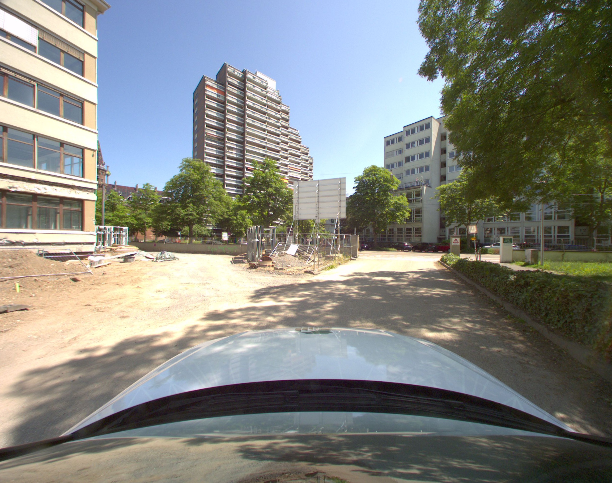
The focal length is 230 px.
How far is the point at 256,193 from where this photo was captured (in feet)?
87.0

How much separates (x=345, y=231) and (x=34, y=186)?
38.0 metres

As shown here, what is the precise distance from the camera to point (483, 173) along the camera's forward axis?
19.9ft

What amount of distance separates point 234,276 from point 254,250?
6.05m

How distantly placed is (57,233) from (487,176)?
26.1 meters

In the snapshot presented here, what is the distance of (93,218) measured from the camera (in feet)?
62.9

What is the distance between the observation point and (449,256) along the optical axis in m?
14.8

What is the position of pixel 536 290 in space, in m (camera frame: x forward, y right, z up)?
(4.03, 3.97, -0.88)

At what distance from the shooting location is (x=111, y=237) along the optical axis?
22447mm

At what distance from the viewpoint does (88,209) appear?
61.7 ft

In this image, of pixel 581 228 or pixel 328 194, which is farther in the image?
pixel 581 228

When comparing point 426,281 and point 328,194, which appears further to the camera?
point 328,194

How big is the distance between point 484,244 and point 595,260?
27.7 meters

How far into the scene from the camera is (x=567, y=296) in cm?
317

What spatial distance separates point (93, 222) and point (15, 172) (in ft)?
16.9

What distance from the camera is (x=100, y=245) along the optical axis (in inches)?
863

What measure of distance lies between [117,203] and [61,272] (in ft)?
131

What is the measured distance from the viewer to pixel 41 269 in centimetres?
900

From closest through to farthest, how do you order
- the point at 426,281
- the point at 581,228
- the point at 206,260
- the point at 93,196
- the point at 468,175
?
the point at 468,175 → the point at 426,281 → the point at 206,260 → the point at 93,196 → the point at 581,228

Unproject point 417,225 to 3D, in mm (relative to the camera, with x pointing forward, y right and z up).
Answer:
(43052, 20095, 2687)

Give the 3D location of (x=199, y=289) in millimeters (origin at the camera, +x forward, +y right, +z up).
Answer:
(7751, -3739, -1654)

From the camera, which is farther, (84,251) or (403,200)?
(403,200)

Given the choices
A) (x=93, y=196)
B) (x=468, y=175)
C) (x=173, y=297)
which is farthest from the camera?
(x=93, y=196)
